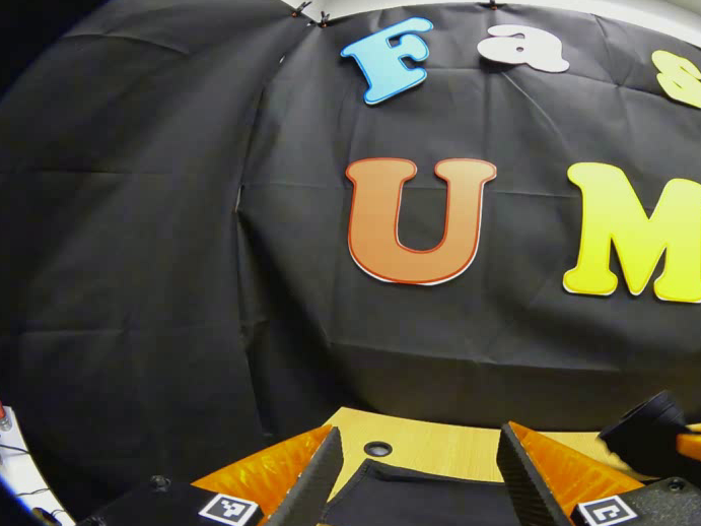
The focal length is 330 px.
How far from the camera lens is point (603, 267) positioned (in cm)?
47.1

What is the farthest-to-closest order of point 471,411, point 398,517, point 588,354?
1. point 471,411
2. point 588,354
3. point 398,517

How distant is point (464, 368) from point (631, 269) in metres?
0.409

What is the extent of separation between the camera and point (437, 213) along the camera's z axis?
2.026 feet

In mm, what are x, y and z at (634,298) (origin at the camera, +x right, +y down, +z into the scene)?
(533, 58, 440)

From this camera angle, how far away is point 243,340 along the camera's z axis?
0.737m

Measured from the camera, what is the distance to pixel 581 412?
48.7 centimetres

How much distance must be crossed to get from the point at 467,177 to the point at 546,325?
36.4cm

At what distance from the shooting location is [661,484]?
3.6 cm

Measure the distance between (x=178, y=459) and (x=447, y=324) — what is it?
781 millimetres

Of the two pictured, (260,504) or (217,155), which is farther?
(217,155)

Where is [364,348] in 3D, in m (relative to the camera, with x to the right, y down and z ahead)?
(0.026, 0.205, 0.667)

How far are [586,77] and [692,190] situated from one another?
1.214 feet

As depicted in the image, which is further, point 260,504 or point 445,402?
point 445,402

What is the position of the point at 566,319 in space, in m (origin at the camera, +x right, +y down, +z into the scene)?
(0.400, 0.112, 0.499)

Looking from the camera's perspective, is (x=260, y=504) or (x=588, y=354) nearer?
(x=260, y=504)

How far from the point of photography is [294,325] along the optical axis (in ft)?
2.416

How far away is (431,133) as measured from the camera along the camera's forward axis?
632 mm

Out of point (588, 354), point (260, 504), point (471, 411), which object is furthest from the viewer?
point (471, 411)

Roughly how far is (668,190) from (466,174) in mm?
436

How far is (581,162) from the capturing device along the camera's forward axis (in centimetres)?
49.1

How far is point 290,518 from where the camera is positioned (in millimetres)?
66

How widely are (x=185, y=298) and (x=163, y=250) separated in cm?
12.6
